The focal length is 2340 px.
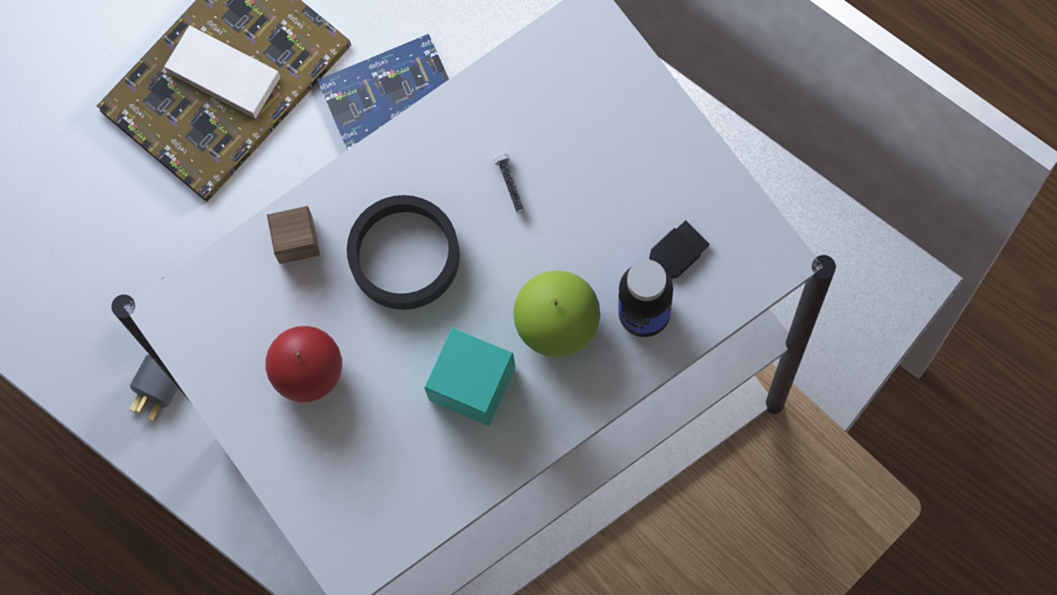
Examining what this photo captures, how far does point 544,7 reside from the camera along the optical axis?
260.6 cm

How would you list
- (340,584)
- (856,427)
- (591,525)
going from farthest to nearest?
(856,427), (591,525), (340,584)

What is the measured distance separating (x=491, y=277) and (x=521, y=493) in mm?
314

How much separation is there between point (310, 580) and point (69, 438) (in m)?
0.909

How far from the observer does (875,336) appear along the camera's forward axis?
2.504 meters

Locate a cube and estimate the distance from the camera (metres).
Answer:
(470, 376), 1.860 metres

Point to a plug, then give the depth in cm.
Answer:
[679,249], 192.7 cm

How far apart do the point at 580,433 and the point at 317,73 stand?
81.3cm

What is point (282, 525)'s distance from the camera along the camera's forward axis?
1.890 metres

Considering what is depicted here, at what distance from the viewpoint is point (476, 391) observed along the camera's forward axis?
1857 mm

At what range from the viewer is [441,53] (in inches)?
102.24

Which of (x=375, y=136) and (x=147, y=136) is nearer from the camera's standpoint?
(x=375, y=136)

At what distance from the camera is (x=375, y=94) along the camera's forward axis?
2.578 m

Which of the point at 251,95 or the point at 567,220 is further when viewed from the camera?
the point at 251,95

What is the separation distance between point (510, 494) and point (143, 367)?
0.713m

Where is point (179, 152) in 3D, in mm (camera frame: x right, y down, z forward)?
(-383, -158, 2559)

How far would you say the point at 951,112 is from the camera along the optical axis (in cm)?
233.7

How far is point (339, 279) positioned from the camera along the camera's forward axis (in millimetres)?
1939

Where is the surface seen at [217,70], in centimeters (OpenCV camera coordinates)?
(-34.1, -24.9, 256.0)
